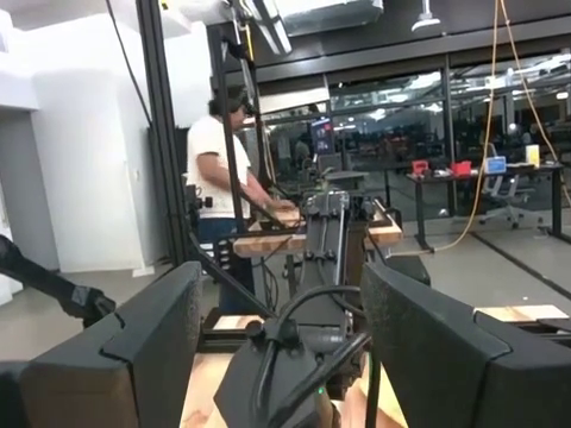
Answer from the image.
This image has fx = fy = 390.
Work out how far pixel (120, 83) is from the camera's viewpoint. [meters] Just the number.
3.82
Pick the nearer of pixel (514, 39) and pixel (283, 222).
pixel (283, 222)
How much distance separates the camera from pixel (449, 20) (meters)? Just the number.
4.27
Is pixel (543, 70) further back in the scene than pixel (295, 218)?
yes
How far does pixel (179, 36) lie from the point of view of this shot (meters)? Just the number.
4.32
